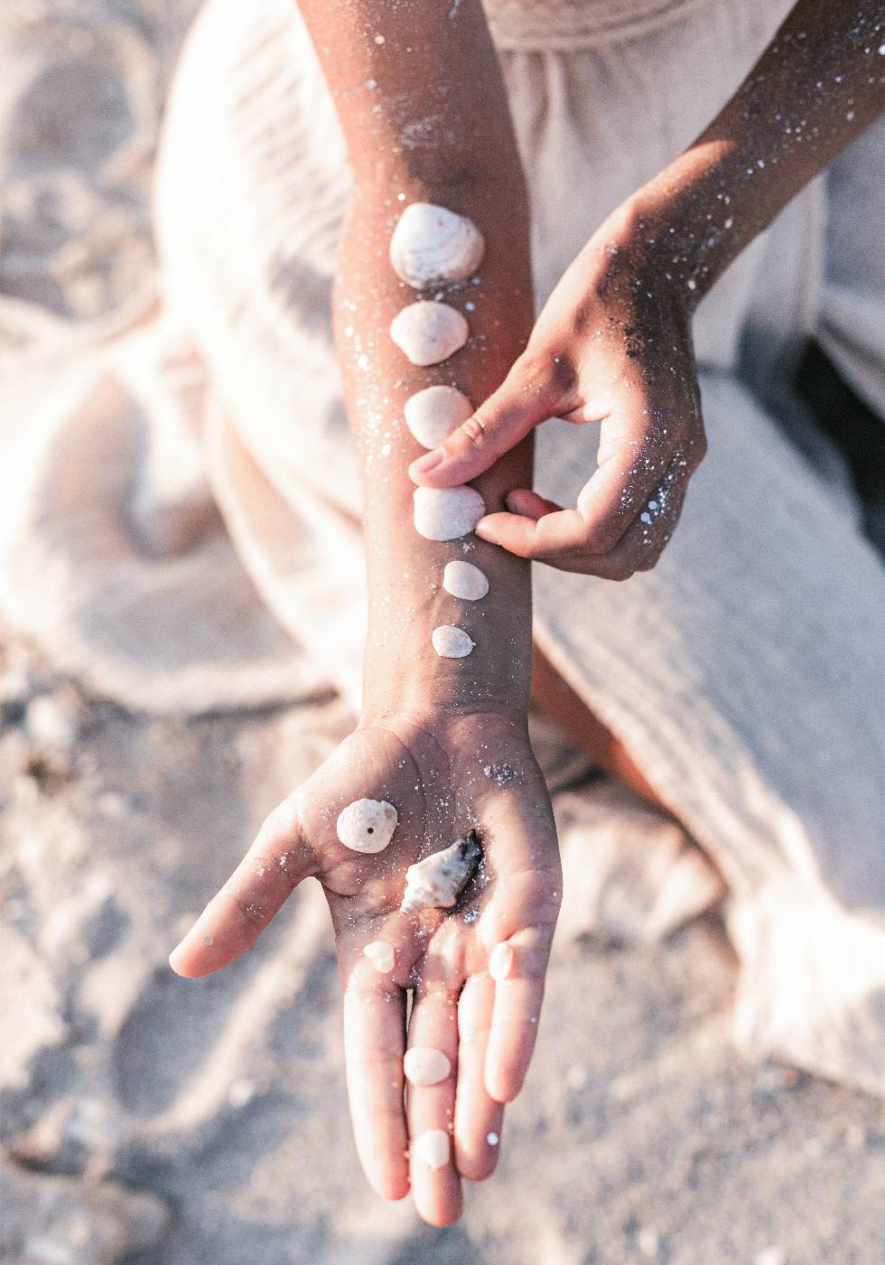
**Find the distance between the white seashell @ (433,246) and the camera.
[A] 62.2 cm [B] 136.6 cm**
A

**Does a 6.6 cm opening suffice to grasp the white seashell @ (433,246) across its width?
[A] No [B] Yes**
B

